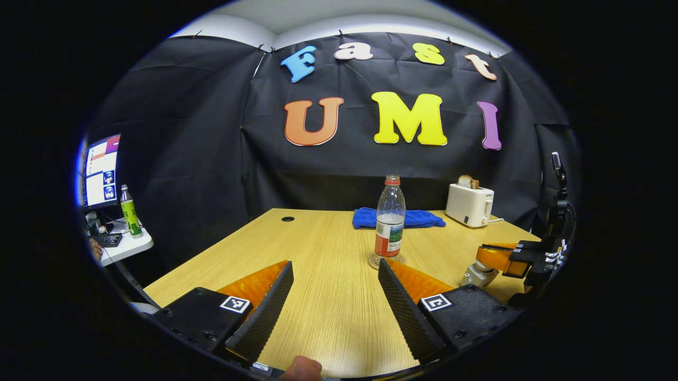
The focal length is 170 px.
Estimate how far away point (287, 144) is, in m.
0.774
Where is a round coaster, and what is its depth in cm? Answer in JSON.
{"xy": [373, 260], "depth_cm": 35.9}
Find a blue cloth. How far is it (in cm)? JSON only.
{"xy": [420, 218], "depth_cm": 56.2}
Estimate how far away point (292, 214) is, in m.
0.721
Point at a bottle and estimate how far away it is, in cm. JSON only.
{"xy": [392, 200], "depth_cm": 31.5}
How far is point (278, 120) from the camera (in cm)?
76.4
